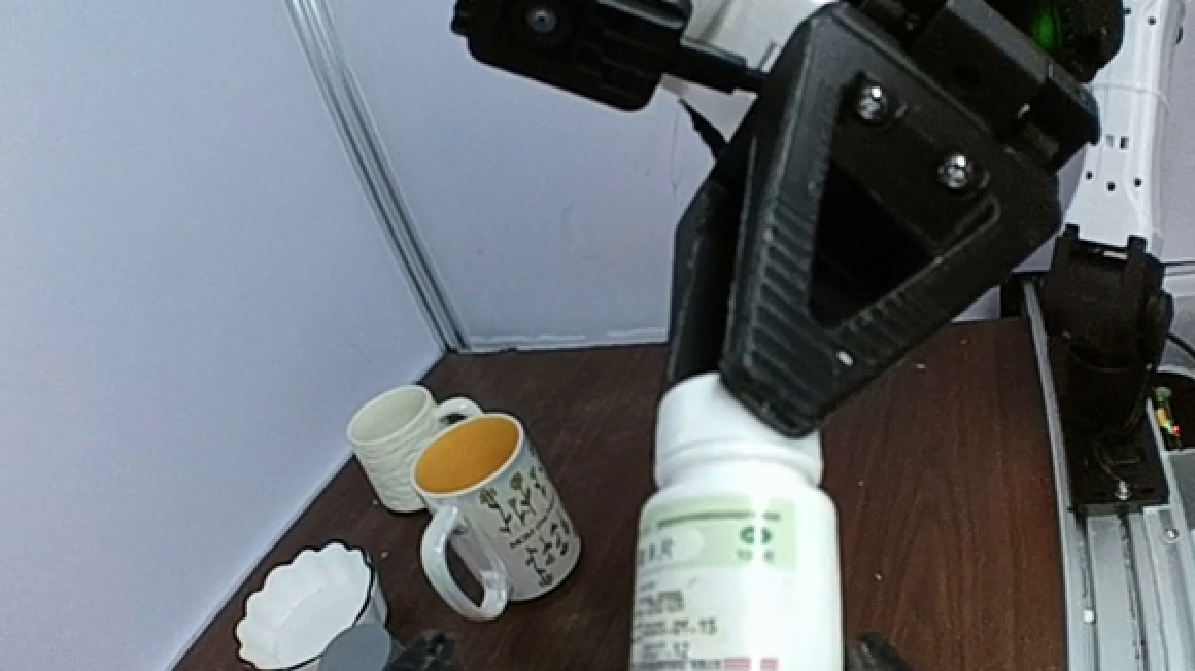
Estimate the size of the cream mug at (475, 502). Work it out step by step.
Physical size ≈ 13.6 cm
Edge pixels: (441, 434), (524, 600)
Apparent size = √((524 - 441)² + (600 - 434)²) = 186 px
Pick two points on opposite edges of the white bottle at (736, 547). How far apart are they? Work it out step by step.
Physical size ≈ 2.7 cm
Edge pixels: (639, 547), (837, 547)
Apparent size = 837 - 639 = 198 px
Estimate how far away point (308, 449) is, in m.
0.72
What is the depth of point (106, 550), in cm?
48.5
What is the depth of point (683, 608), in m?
0.08
